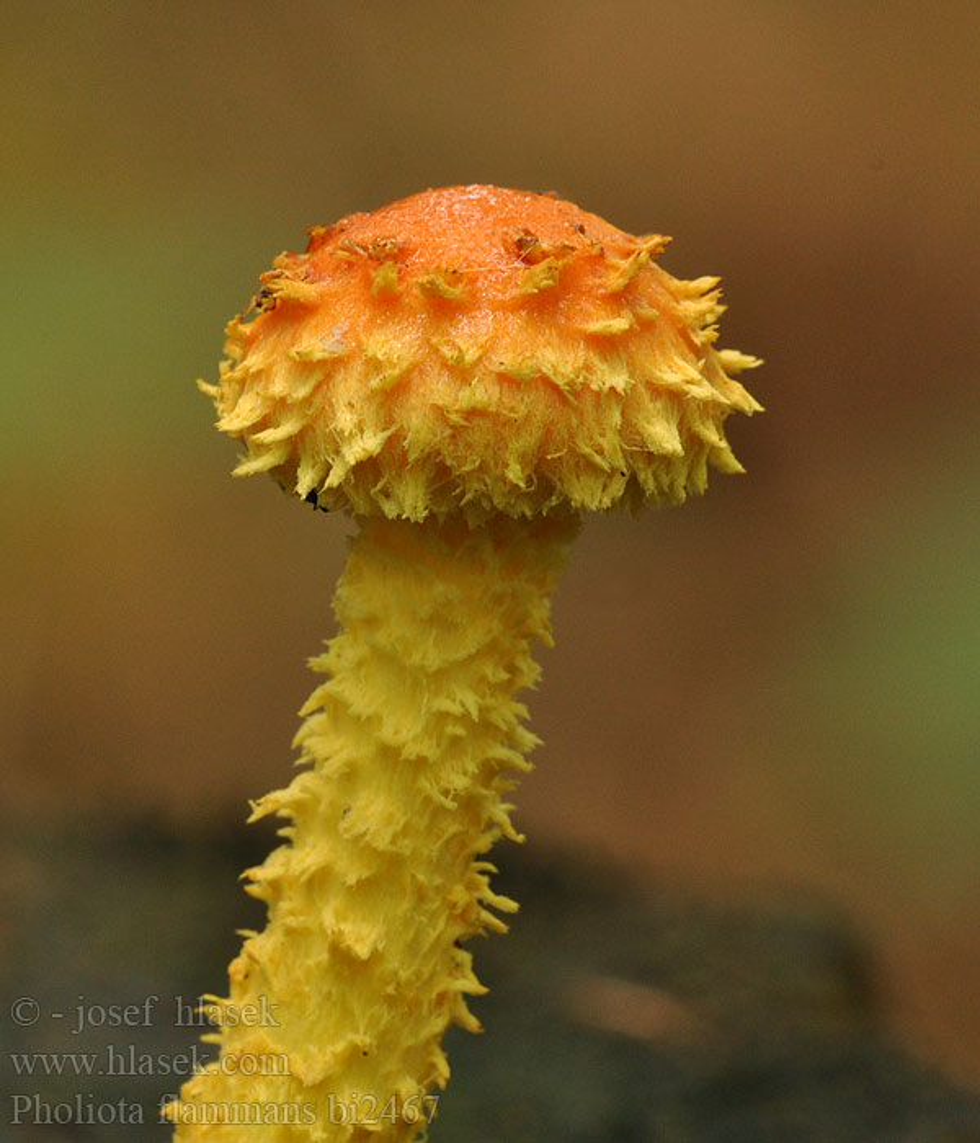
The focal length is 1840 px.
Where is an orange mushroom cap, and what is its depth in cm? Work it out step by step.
Pixel: (477, 363)
Edge pixels: (227, 358), (757, 363)
Size in pixels = √((757 − 227)² + (363 − 358)²) = 530 px
Physical size ≈ 2.4 cm
Depth = focal length × physical size / size in pixels = 1840 × 2.4 / 530 = 8.3 cm
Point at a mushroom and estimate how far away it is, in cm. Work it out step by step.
Pixel: (430, 604)
Edge pixels: (306, 1134), (528, 193)
Size in pixels = √((528 − 306)² + (1134 − 193)²) = 967 px
Physical size ≈ 4.6 cm
Depth = focal length × physical size / size in pixels = 1840 × 4.6 / 967 = 8.8 cm
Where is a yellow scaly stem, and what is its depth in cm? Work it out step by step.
Pixel: (384, 841)
Edge pixels: (291, 1140), (497, 518)
Size in pixels = √((497 − 291)² + (1140 − 518)²) = 655 px
Physical size ≈ 3.3 cm
Depth = focal length × physical size / size in pixels = 1840 × 3.3 / 655 = 9.3 cm
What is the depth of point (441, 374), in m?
0.081
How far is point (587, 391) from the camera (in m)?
0.082
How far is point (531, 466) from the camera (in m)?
0.082
